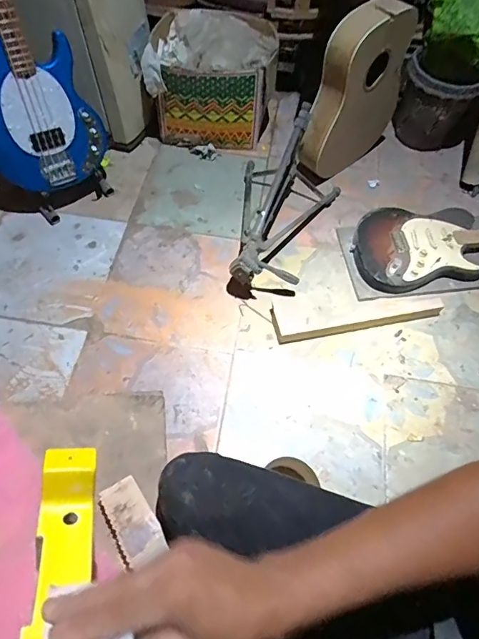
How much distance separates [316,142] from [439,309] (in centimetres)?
62.3

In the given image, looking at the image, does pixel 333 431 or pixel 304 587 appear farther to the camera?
pixel 333 431

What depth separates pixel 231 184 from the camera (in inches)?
58.21

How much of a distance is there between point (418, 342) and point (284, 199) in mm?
601

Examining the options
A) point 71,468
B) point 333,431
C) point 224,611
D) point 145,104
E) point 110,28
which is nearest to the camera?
point 224,611

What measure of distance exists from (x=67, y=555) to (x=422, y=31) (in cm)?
169.4

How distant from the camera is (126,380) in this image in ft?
3.812

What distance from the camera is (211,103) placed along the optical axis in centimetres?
142.2

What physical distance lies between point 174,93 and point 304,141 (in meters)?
0.439

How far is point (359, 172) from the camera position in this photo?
5.297 ft

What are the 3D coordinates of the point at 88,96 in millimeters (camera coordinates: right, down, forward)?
(-455, -672, 1333)

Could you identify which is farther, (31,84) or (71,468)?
(31,84)

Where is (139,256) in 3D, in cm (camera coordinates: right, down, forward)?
(-30.1, -18.8, 133.8)

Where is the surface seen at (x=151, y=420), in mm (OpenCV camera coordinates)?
(-224, 256, 1141)

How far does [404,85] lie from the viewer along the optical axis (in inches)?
56.70

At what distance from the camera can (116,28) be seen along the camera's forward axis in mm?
1257

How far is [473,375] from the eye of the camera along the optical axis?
1207 mm

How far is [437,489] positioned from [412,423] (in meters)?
0.804

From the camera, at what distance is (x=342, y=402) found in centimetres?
114.9

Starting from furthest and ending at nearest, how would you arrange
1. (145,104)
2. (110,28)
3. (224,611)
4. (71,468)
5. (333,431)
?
(145,104) → (110,28) → (333,431) → (71,468) → (224,611)

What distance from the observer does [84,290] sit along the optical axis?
1.264 metres

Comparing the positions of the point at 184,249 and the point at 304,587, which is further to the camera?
the point at 184,249

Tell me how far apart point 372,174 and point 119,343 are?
41.80 inches
